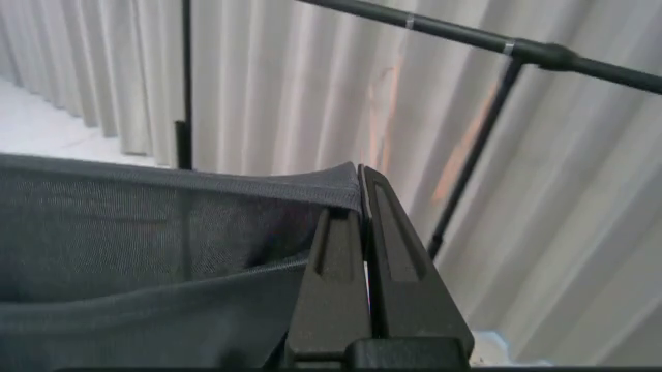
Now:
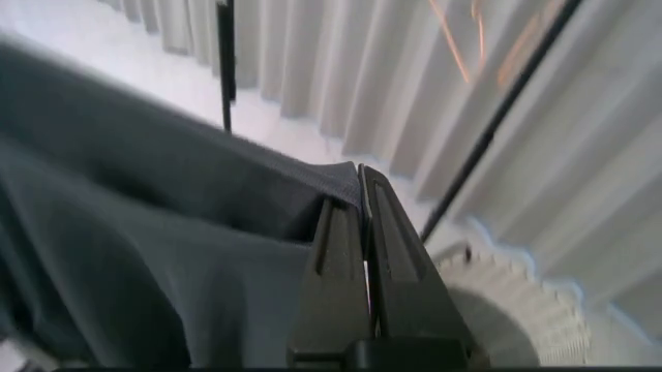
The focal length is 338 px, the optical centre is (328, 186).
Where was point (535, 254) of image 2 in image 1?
[506, 336]
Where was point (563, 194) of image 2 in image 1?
[519, 272]
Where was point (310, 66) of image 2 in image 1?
[269, 164]
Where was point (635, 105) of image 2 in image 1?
[561, 189]
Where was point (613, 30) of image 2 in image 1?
[528, 129]
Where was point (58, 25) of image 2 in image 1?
[10, 134]
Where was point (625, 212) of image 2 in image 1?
[577, 286]
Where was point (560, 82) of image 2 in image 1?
[495, 171]
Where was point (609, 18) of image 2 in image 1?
[522, 119]
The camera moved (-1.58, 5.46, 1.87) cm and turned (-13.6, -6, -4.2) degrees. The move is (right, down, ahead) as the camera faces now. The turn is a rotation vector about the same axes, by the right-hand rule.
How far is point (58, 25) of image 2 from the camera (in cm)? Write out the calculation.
Match in image 1: (10, 134)
Lens distortion: small
Corrected for the turn = (10, 134) rotated by (13.6, 6, 4.2) degrees = (59, 34)
Shift in y = 34 − 25 = 9 px, too small to triangulate
Depth ≈ 205.8 cm
